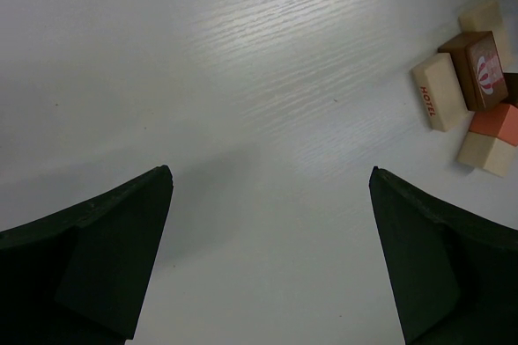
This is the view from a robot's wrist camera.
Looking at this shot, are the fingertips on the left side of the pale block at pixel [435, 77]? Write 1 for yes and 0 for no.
1
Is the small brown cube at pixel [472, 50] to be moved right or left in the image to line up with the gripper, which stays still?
Left
